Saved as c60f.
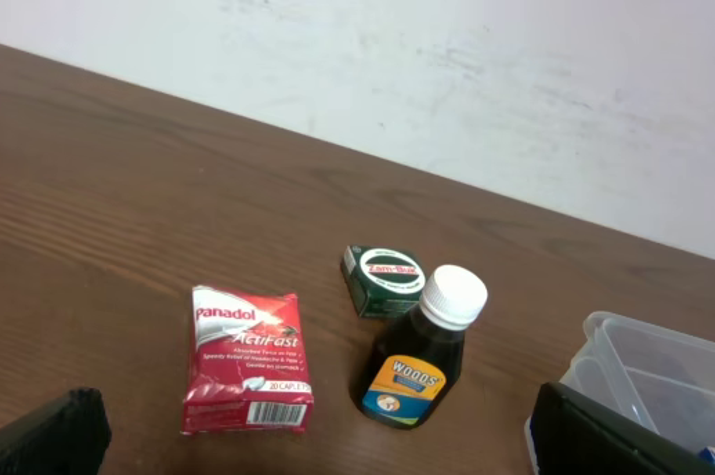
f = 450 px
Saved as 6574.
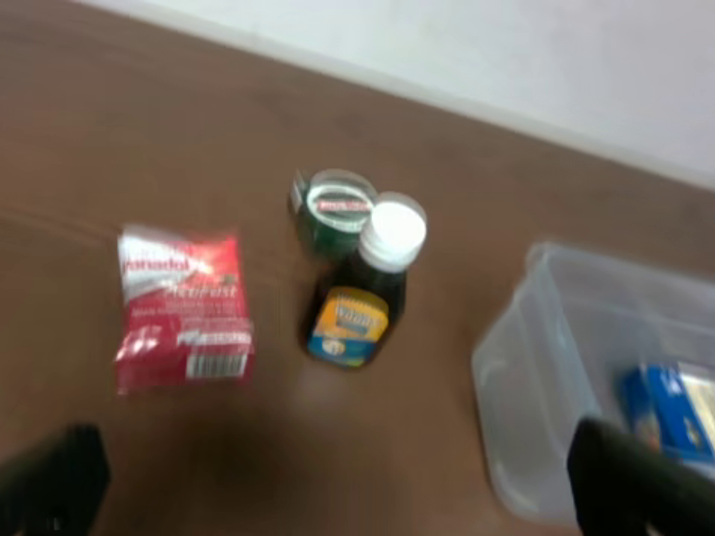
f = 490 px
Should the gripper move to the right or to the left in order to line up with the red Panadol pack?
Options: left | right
left
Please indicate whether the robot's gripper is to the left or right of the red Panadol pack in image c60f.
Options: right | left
right
